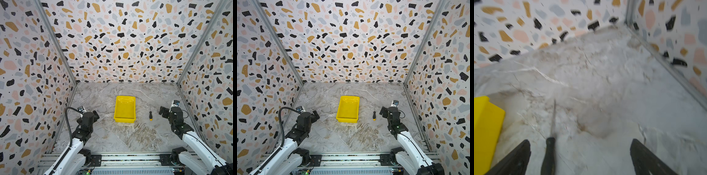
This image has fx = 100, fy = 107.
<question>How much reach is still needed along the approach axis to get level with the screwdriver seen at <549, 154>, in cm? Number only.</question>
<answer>7.2</answer>
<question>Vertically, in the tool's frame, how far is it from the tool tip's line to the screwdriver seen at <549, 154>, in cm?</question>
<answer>13.1 down</answer>
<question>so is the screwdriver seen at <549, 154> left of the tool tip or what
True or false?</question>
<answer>True.</answer>
